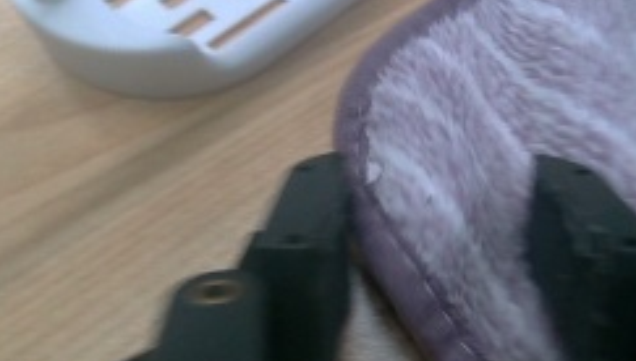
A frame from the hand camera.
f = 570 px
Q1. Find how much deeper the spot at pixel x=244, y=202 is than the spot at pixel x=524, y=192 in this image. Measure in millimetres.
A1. 23 mm.

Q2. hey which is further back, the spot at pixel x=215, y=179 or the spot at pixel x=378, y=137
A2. The spot at pixel x=215, y=179.

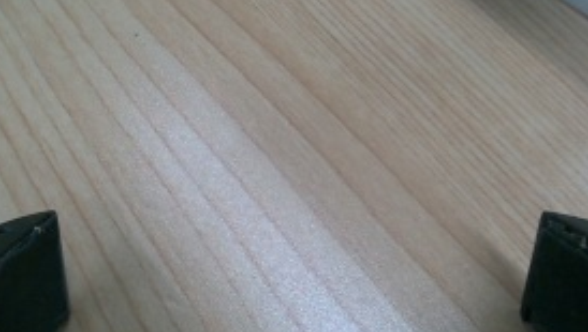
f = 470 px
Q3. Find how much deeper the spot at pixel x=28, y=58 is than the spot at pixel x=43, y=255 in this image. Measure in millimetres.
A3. 53 mm.

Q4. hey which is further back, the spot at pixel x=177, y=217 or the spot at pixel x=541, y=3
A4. The spot at pixel x=541, y=3.

